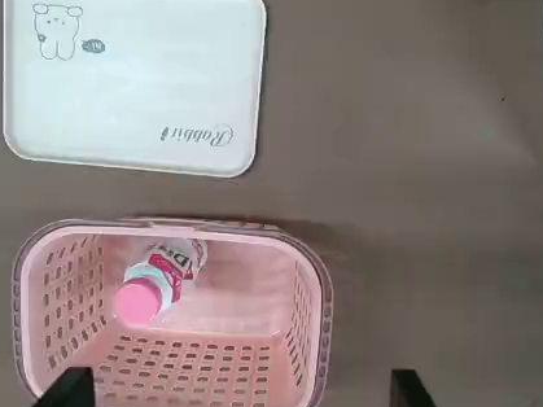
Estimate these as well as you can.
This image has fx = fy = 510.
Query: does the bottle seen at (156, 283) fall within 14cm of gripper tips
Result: No.
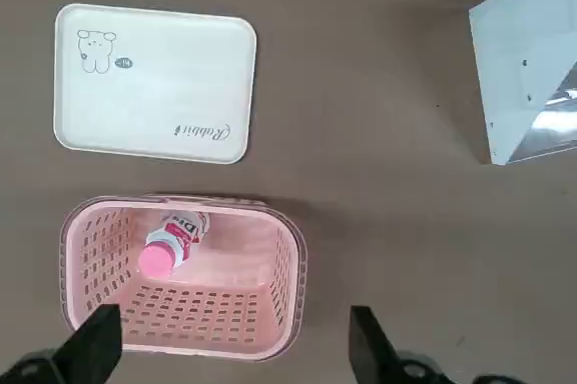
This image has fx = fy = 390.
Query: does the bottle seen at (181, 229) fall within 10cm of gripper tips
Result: No.
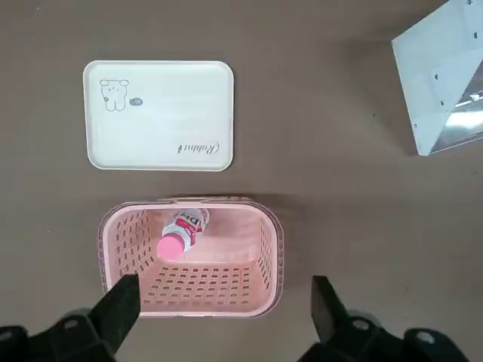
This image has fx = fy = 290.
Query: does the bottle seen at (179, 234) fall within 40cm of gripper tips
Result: Yes.
